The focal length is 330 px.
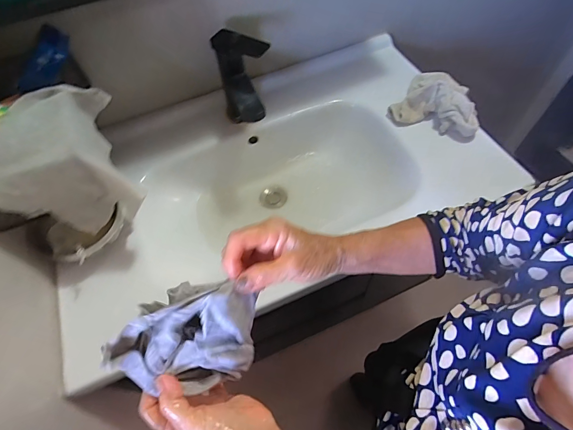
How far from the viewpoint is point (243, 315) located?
0.305 m

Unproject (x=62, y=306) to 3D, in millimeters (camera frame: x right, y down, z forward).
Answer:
(-343, 140, 512)

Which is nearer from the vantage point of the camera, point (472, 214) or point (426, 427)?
point (426, 427)

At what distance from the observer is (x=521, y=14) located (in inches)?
39.84

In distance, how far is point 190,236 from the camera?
2.137 ft

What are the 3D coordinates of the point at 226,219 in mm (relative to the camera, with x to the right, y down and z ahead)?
(-129, 11, 714)

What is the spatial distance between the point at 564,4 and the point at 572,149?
855 millimetres

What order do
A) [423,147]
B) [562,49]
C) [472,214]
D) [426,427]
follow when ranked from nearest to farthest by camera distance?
[426,427]
[472,214]
[423,147]
[562,49]

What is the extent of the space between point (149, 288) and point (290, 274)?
1.163 ft

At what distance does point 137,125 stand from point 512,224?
698mm

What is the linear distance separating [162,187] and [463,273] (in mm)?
518

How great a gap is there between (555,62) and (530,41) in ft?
0.546

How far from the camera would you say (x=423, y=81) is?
681 millimetres

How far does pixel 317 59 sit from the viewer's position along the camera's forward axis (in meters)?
0.767

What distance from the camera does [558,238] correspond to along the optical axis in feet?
0.825

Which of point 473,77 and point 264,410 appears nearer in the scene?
point 264,410

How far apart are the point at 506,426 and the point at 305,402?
3.423 ft

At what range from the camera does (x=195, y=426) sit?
27.2 cm

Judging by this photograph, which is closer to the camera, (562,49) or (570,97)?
(562,49)

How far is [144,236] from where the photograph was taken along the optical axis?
0.585 metres

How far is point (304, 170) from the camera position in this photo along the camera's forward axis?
754mm

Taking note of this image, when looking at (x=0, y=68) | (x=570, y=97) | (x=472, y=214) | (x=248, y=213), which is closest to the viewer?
(x=472, y=214)

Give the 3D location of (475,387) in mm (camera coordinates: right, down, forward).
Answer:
(136, 124, 239)
